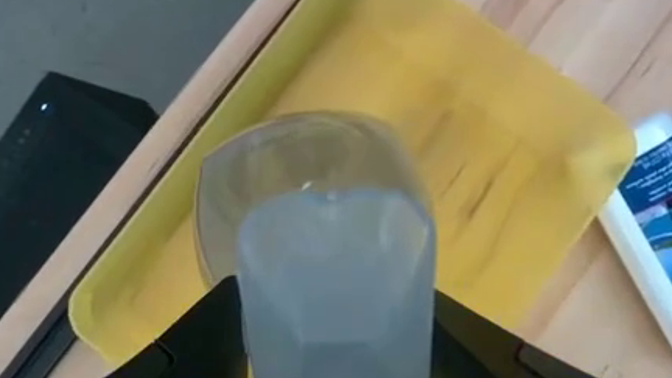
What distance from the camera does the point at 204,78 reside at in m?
0.318

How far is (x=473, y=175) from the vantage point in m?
0.331

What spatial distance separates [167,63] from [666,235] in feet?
3.618

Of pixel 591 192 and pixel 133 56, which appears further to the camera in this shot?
pixel 133 56

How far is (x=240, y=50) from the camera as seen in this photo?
0.323 m

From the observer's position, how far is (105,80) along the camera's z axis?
1159 mm

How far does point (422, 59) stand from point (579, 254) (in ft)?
0.519

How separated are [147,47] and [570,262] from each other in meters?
1.105

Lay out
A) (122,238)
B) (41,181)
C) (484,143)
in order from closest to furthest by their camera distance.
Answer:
1. (122,238)
2. (484,143)
3. (41,181)

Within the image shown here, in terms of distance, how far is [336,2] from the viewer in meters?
0.310

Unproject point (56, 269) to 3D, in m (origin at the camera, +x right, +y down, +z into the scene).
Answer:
(-0.174, 0.050, 0.294)

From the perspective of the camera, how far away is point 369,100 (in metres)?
0.329

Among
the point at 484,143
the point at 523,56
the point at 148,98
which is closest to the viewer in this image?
the point at 523,56

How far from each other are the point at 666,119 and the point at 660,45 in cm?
7.0

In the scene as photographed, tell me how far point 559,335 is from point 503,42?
182mm

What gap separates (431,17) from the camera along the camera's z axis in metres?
0.292

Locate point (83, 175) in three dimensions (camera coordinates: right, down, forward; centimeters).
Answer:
(-34.0, -1.9, 64.6)

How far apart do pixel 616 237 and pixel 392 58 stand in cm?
17.3

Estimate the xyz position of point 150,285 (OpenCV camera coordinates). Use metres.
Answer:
(-0.114, 0.059, 0.296)

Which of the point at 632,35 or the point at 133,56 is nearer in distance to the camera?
the point at 632,35

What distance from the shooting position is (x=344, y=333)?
0.078 metres

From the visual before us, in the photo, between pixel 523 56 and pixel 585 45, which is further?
pixel 585 45

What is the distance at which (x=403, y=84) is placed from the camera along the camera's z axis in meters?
0.333
